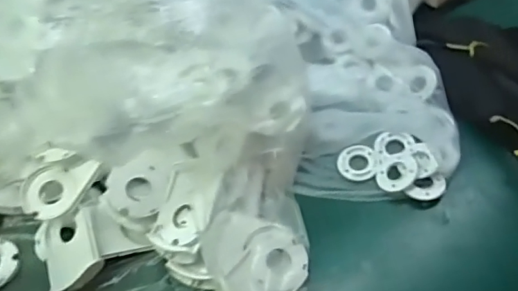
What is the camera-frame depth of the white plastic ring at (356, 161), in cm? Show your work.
Edge pixels: (336, 164), (376, 164)
Physical span parallel to the image plane ~ 4.4 cm
Apparent span = 376 - 336 = 40 px
Focal length ~ 480 px
Depth = focal length * physical span / apparent span = 480 * 4.4 / 40 = 52.8 cm
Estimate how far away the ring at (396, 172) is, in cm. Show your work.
Edge pixels: (375, 174), (417, 174)
Physical span parallel to the image plane ~ 4.3 cm
Apparent span = 417 - 375 = 42 px
Depth = focal length * physical span / apparent span = 480 * 4.3 / 42 = 49.1 cm
